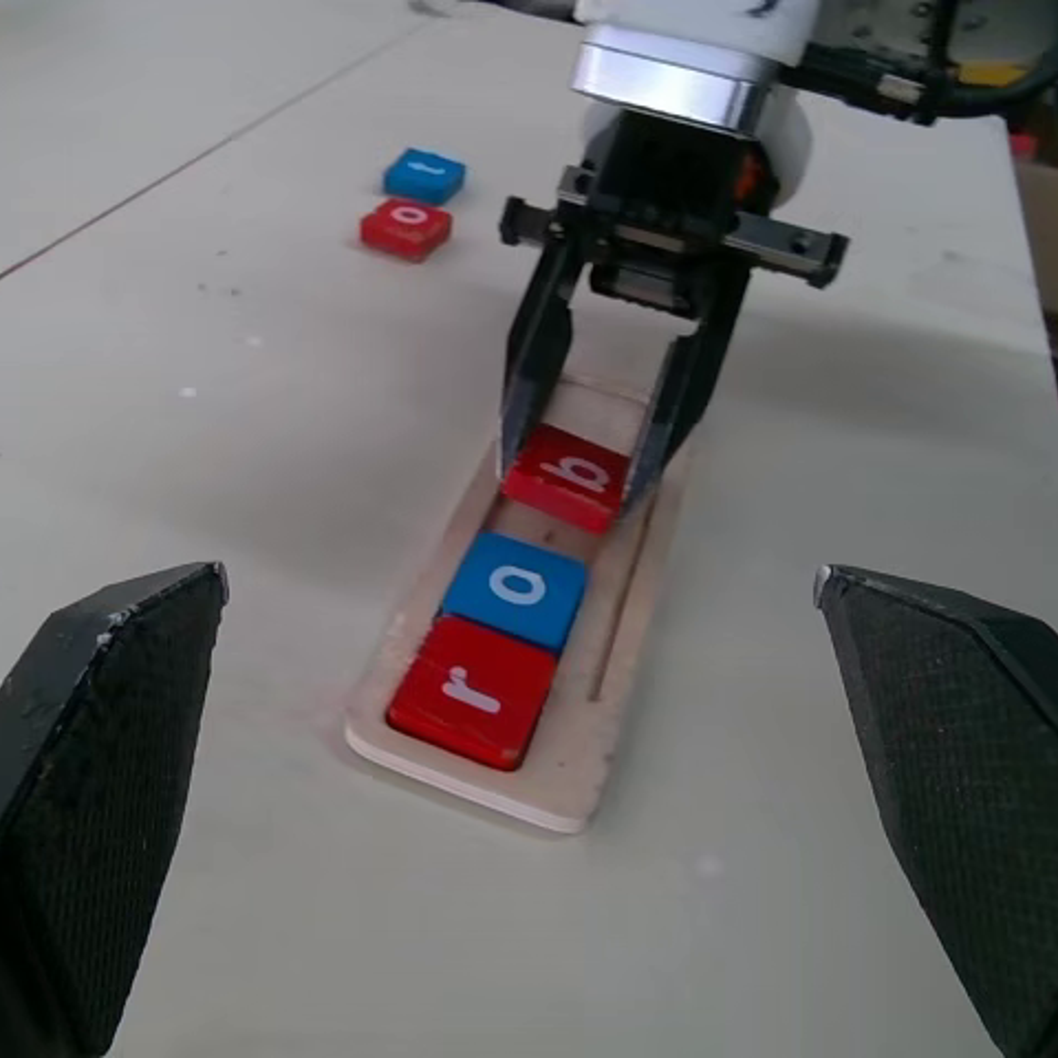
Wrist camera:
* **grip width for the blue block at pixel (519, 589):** 3.1 cm
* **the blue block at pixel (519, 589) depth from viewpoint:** 22.1 cm
